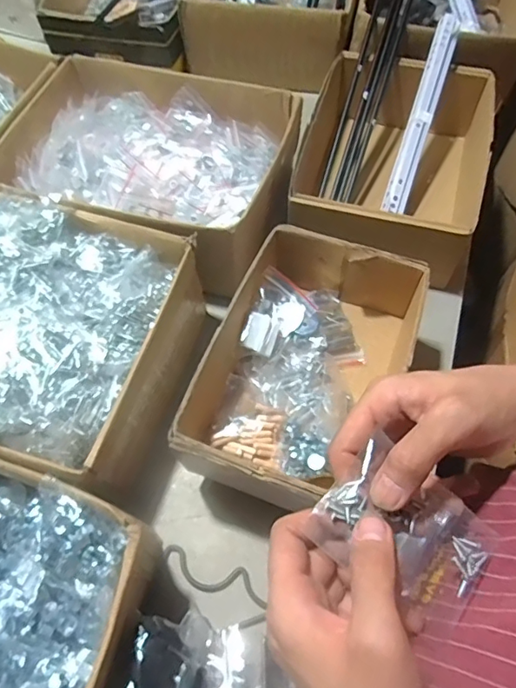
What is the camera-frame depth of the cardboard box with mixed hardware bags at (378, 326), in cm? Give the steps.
Edges: (365, 246), (242, 492)
Actual size parallel to the image plane ≈ 26.6 cm
Apparent size = √((365 − 242)² + (492 − 246)²) = 275 px
Focal length ≈ 510 px
Depth = focal length × actual size / apparent size = 510 × 26.6 / 275 = 49.3 cm
